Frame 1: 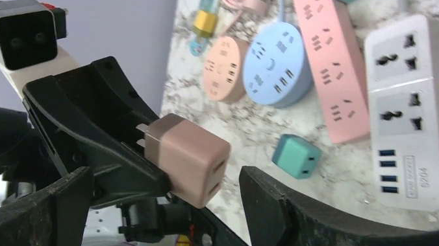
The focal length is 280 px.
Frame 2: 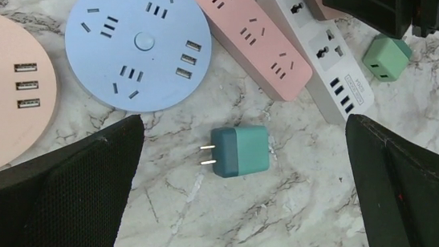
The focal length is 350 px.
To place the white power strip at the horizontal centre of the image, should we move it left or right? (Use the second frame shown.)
Left.
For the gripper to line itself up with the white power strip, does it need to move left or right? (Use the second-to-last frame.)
Right.
